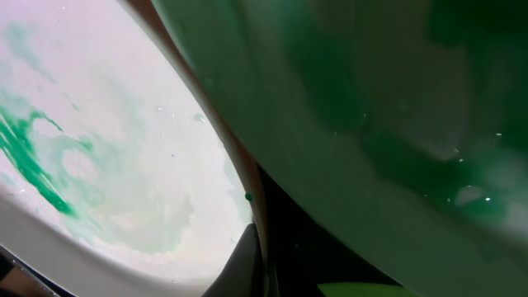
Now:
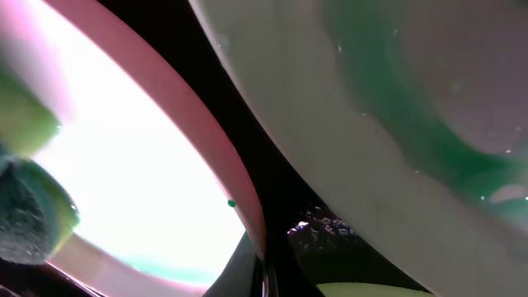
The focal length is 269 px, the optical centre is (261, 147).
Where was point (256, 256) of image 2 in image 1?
on the gripper
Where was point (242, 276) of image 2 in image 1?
on the gripper
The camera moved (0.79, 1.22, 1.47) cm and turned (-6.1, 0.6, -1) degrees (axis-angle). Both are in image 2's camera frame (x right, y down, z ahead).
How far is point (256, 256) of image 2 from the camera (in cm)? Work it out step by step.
In image 1: it moves with the camera, so can't triangulate
Depth by eye ≈ 7.0 cm
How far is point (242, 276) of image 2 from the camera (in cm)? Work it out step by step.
In image 1: it moves with the camera, so can't triangulate
Depth by eye ≈ 6.0 cm
